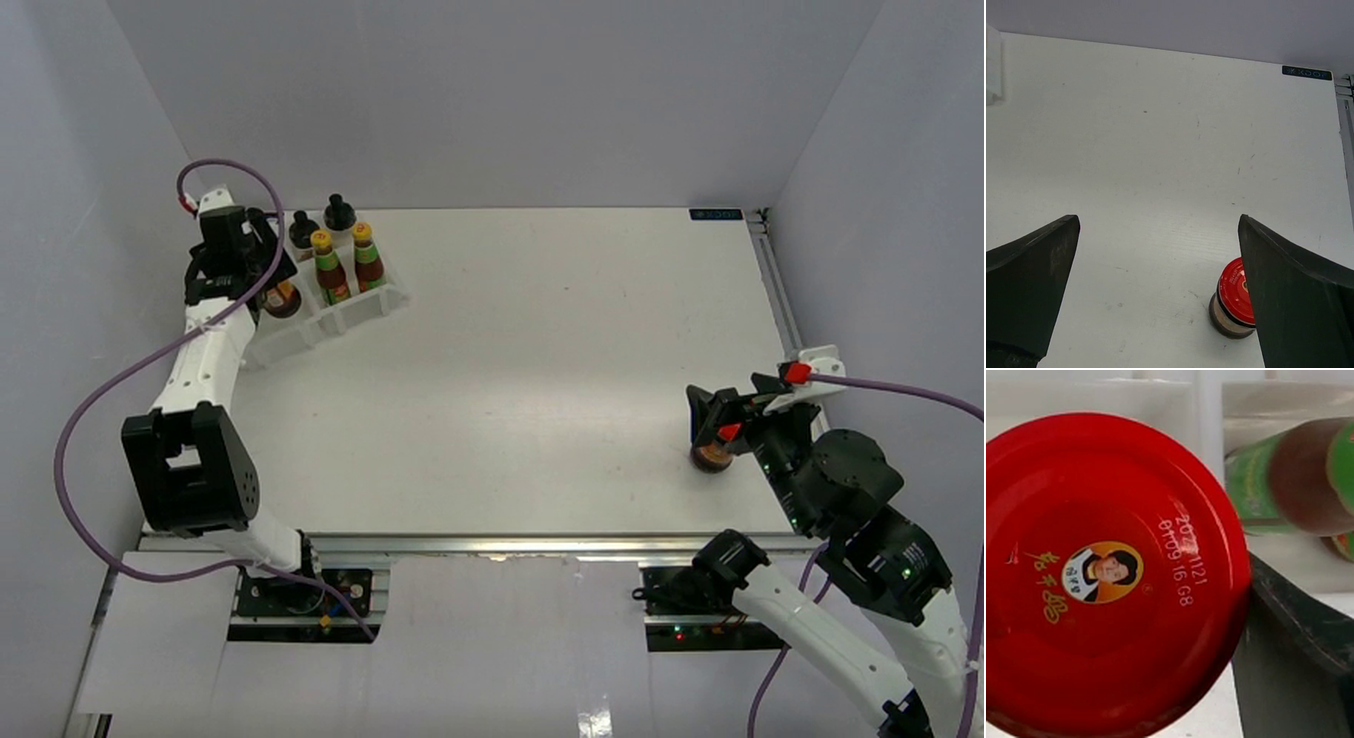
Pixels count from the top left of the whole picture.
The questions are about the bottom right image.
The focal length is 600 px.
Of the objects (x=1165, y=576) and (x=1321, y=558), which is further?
(x=1321, y=558)

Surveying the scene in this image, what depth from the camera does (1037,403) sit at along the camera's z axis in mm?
299

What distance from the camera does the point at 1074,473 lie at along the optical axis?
10.9 centimetres

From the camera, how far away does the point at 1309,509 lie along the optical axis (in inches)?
10.09

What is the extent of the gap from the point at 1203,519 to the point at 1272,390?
0.670 feet

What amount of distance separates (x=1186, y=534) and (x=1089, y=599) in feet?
0.072

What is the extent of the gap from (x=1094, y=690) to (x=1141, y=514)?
0.034 meters

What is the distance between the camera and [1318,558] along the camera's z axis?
1.226 feet

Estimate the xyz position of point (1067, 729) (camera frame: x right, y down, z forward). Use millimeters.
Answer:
(-19, 32, 112)

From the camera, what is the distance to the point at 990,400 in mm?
295

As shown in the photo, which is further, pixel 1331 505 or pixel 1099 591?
pixel 1331 505

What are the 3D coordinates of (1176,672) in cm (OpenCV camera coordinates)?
(0.1, 2.2, 11.4)

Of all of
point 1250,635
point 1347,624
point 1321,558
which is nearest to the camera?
point 1347,624

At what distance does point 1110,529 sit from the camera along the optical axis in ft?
0.363

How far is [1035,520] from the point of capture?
0.355ft

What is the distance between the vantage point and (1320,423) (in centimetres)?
25.7

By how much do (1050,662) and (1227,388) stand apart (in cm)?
21.1

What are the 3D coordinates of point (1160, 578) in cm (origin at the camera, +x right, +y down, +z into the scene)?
(-0.2, 0.4, 11.3)

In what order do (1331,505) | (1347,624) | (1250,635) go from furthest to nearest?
1. (1331,505)
2. (1250,635)
3. (1347,624)

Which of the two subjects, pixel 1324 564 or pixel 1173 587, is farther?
pixel 1324 564

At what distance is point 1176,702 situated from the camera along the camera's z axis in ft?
0.378

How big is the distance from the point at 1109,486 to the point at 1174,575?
0.068ft

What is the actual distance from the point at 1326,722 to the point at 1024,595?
56mm
